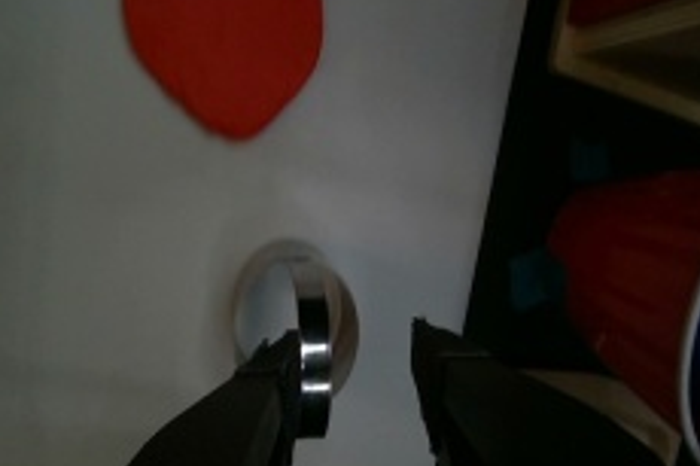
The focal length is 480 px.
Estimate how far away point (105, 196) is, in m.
0.22
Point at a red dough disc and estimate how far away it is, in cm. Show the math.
Position in the image: (226, 16)
Endpoints: (126, 21), (321, 21)
Size in the image = 321 - 126 = 195 px
Real size ≈ 9.0 cm
Distance from the camera = focal length × real size / size in the image = 480 × 9.0 / 195 = 22.2 cm
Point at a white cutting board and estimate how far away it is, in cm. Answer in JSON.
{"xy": [126, 269], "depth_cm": 23.1}
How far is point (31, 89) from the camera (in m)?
0.21
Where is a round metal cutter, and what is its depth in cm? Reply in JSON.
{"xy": [284, 309], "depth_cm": 25.0}
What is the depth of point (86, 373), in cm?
23.3
